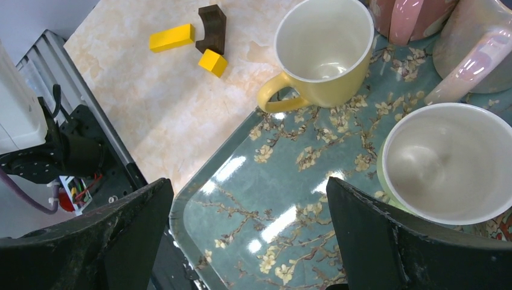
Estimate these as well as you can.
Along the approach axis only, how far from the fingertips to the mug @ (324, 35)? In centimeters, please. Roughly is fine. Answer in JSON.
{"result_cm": 17}
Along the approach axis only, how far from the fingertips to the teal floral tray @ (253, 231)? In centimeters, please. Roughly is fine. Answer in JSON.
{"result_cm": 5}
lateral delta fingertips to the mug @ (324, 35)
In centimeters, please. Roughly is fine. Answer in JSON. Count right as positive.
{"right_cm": 7}
